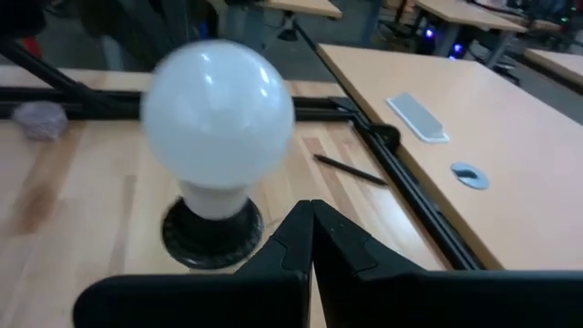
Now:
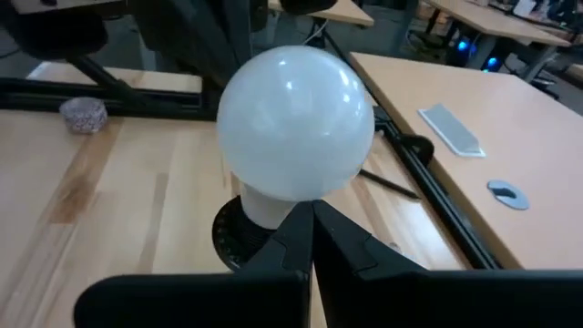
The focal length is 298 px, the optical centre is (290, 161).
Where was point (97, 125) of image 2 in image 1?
[56, 130]
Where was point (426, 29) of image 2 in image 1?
[395, 19]
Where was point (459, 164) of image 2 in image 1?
[425, 149]
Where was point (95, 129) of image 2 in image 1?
[54, 135]
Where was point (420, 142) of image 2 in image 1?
[388, 131]
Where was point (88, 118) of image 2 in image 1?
[46, 124]
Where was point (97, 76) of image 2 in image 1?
[50, 78]
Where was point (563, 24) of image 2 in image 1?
[520, 10]
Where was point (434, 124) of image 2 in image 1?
[401, 112]
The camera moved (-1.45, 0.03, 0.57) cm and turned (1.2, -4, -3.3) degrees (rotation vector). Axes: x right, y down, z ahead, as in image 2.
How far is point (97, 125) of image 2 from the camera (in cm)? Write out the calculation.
Match in image 1: (56, 130)
Lens distortion: small
Corrected for the turn = (56, 130) rotated by (-1.2, 4, 3.3) degrees = (90, 126)
Disparity in x = 90 - 97 = -7 px, too small to triangulate
Depth by eye ≈ 46.5 cm
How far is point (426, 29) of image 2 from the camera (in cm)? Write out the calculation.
Match in image 1: (395, 19)
Lens distortion: small
Corrected for the turn = (395, 19) rotated by (-1.2, 4, 3.3) degrees = (426, 30)
Disparity in y = 30 - 29 = 1 px, too small to triangulate
Depth by eye ≈ 347.4 cm
